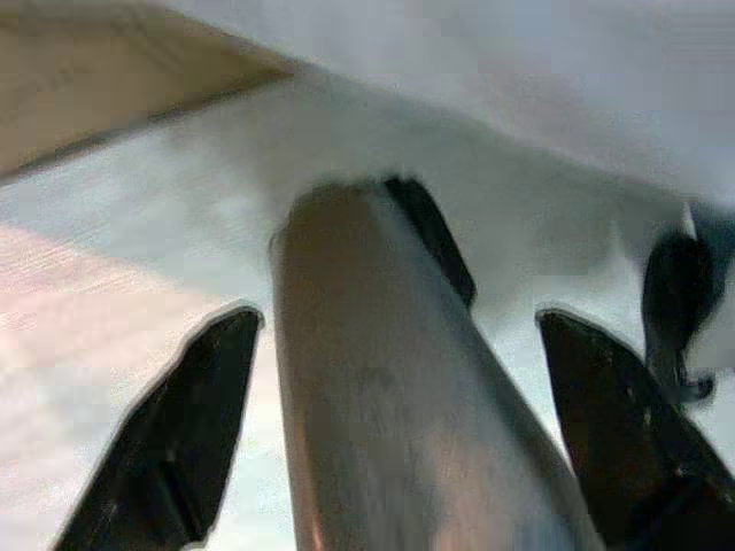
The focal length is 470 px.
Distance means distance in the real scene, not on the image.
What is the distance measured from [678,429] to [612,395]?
0.45 inches

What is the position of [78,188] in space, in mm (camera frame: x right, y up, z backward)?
(-303, 87, -474)

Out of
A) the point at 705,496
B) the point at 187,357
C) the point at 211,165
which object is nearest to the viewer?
the point at 705,496

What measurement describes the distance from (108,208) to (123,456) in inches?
18.91

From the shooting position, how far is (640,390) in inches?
3.08

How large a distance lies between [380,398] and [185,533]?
4.9 centimetres

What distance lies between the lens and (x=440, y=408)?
10.6 cm

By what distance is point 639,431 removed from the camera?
0.07 m

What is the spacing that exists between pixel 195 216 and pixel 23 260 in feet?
0.61

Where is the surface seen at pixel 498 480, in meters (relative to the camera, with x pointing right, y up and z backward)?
(0.026, -0.043, -0.095)

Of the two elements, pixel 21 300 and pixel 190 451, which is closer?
pixel 190 451

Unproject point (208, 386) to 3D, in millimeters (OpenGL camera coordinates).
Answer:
(-29, -20, -82)

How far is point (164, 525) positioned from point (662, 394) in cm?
8.4

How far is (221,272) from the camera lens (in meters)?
0.48

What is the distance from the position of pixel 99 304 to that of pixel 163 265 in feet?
0.26

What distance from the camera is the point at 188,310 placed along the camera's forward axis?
0.48 m

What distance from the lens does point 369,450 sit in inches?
4.02

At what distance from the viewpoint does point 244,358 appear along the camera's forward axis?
0.10m

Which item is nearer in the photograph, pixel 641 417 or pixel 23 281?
pixel 641 417

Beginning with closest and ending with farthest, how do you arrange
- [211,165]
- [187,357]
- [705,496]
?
[705,496], [187,357], [211,165]

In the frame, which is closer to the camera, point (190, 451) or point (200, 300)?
point (190, 451)

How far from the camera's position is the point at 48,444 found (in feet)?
1.60

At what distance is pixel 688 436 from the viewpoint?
72 mm
